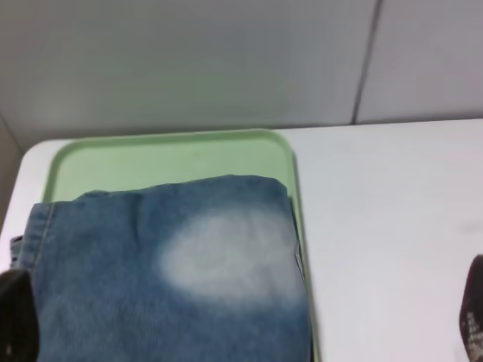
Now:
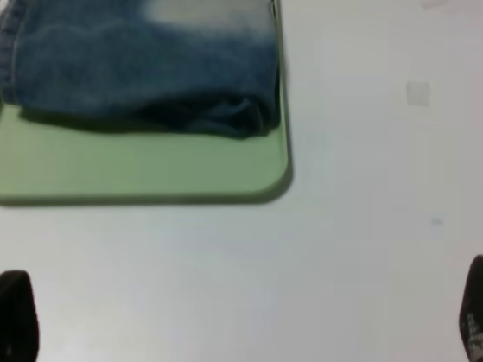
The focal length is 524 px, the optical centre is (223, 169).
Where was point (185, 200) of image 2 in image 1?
out of view
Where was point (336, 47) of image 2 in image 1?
[372, 289]
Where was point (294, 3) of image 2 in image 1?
[320, 224]
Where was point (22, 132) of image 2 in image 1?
out of view
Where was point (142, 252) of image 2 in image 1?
out of view
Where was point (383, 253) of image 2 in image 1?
out of view
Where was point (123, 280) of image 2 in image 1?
out of view
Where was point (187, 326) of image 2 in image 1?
out of view
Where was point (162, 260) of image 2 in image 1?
out of view
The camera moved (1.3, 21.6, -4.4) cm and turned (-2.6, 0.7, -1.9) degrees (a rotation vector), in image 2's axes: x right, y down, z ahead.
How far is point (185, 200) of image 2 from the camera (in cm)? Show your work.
Same point in image 1: out of view, so can't triangulate
Estimated depth ≈ 44.0 cm
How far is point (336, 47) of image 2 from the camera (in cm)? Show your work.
Same point in image 1: (372, 289)
Lens distortion: small
Without the rotation = (372, 289) rotated by (2.6, -0.7, 1.9) degrees = (360, 269)
Parallax in y = 269 − 47 = 222 px
Pixels from centre = 269 − 169 = 100 px
Depth = (focal length × move down − pixels from centre × move ahead) / parallax = (524 × 21.6 − 100 × (-4.4)) / 222 = (11318.4 − (-440)) / 222 = 11758.4 / 222 = 53.0 cm
